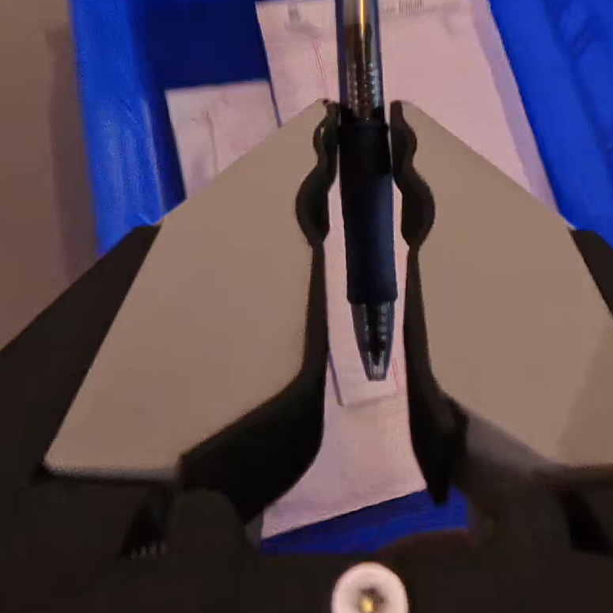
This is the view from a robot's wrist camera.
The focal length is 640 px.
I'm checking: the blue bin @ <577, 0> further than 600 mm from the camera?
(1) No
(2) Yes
1
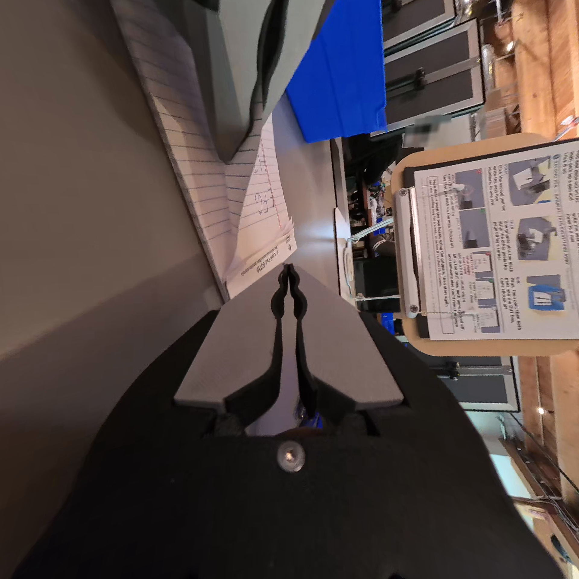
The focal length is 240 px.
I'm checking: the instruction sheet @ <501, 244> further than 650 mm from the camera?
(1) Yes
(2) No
2
